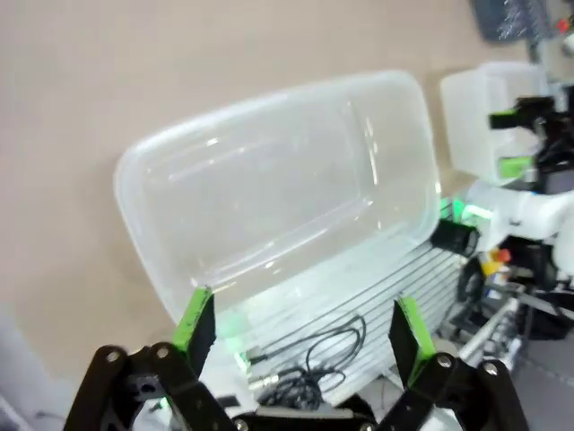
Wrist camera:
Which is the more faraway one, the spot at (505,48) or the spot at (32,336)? spot at (505,48)
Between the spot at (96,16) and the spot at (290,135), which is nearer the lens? spot at (96,16)
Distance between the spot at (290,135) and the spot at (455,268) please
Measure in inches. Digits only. 28.1
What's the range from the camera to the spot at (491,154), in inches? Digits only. 17.0
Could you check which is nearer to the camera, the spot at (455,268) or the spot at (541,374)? spot at (455,268)
